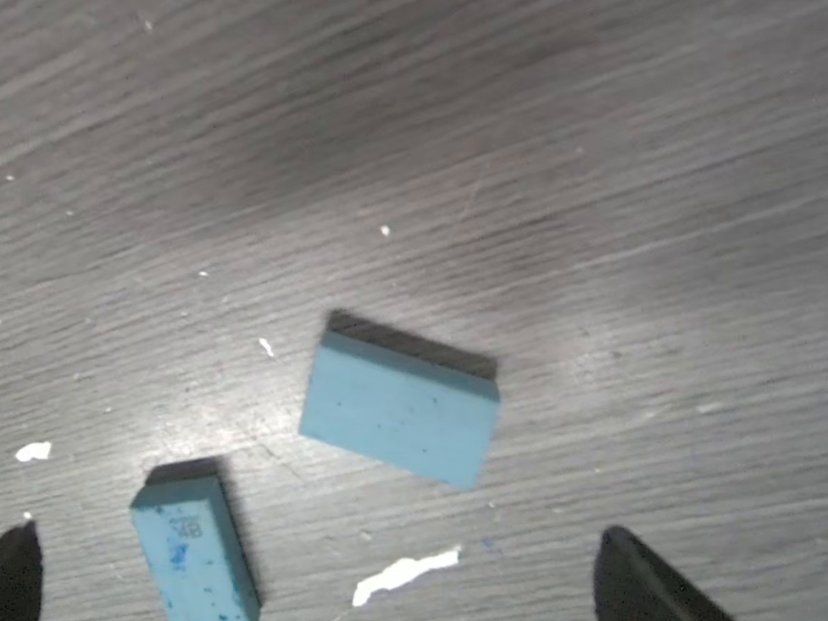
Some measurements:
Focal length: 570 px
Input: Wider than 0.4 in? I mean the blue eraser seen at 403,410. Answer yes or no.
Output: yes
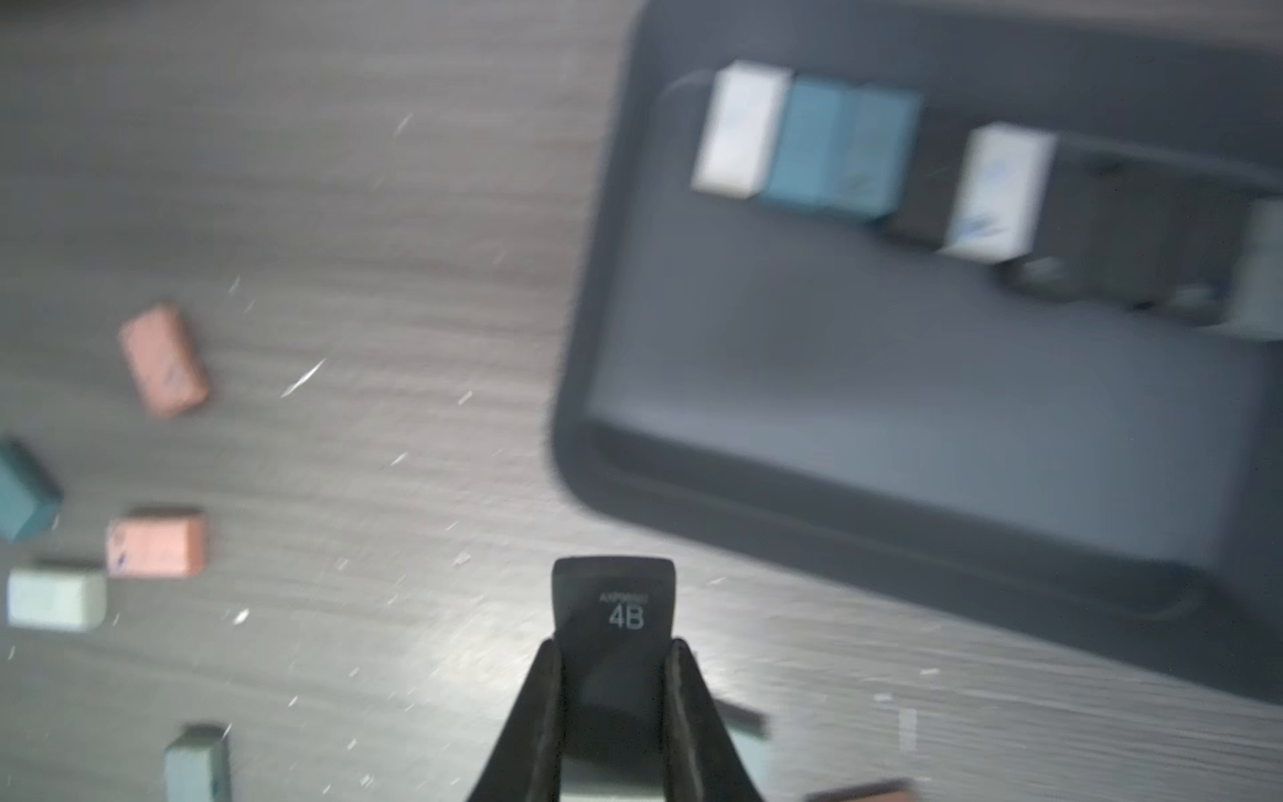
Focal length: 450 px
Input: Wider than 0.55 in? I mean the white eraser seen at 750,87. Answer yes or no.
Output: yes
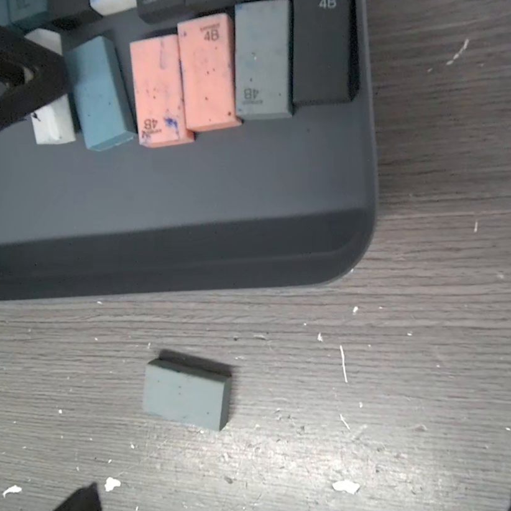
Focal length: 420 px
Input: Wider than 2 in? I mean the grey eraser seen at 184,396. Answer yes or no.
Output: no
